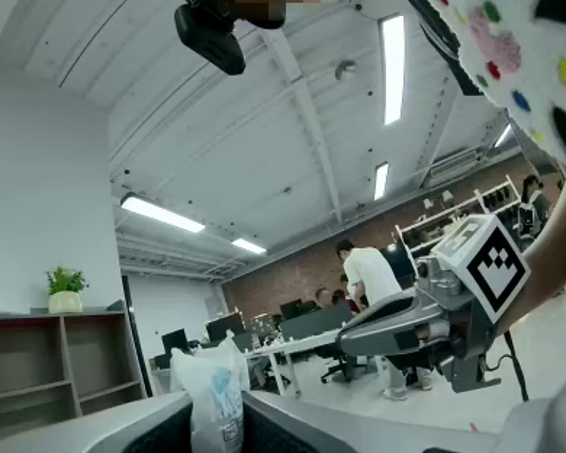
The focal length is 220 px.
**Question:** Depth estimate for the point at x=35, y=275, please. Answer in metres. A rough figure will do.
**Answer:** 0.5 m from the camera.

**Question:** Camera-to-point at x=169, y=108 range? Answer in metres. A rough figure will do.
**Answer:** Somewhere near 1.6 m.

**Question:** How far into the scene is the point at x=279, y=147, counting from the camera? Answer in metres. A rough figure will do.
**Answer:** The depth is 2.6 m.

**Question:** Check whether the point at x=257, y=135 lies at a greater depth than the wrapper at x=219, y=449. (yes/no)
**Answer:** Yes

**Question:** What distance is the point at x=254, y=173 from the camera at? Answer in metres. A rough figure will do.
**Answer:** It's 2.8 m away.

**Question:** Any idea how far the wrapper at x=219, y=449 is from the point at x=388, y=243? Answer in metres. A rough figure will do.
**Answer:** Straight line: 5.4 m.

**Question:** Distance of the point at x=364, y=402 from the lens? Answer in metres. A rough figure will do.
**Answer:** The depth is 1.7 m.

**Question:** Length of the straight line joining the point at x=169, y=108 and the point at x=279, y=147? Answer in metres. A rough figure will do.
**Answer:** Roughly 1.3 m.

